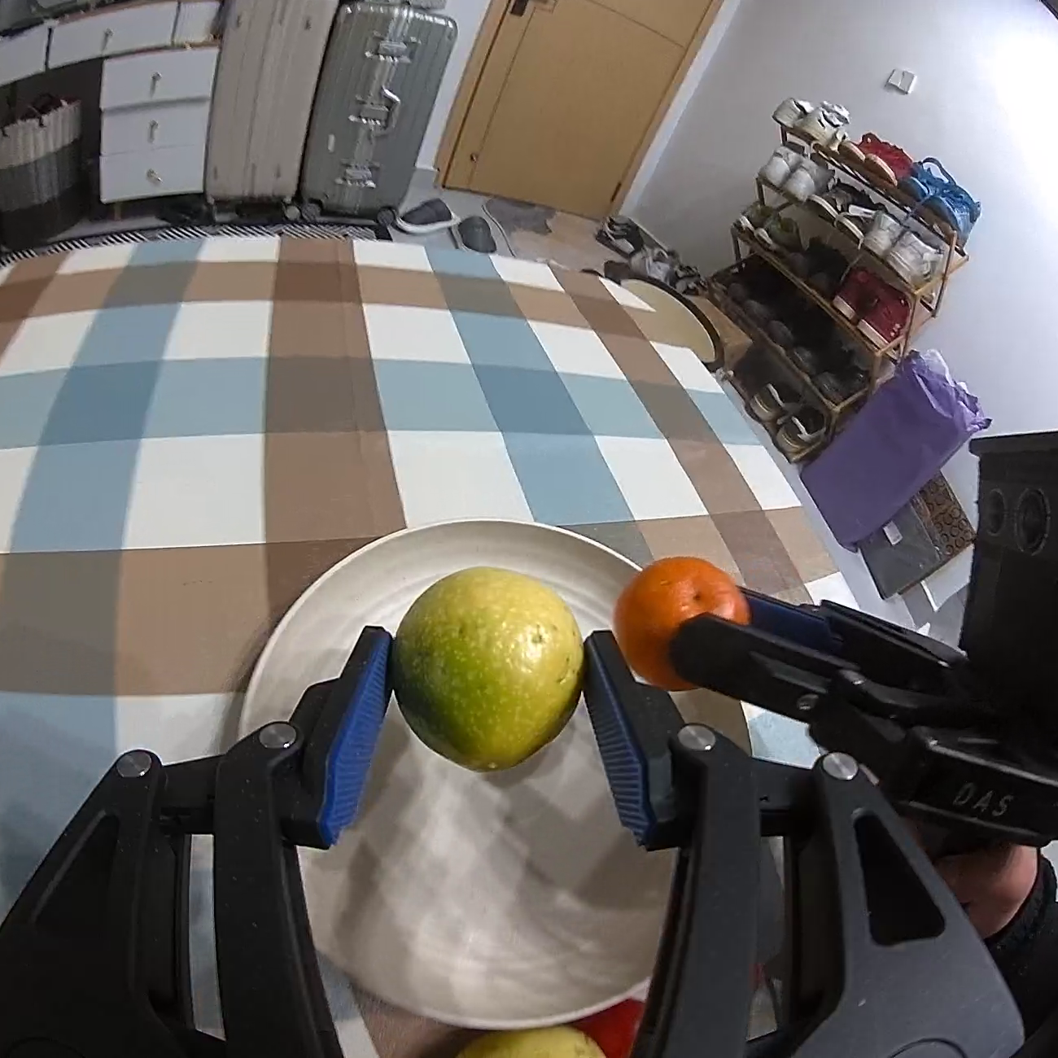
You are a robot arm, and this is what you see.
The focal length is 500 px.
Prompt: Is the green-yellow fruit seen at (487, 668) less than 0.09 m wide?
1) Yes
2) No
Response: 1

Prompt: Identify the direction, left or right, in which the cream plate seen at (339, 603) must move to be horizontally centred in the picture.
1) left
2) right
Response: 2

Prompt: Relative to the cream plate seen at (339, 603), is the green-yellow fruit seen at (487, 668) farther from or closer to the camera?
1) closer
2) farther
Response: 1

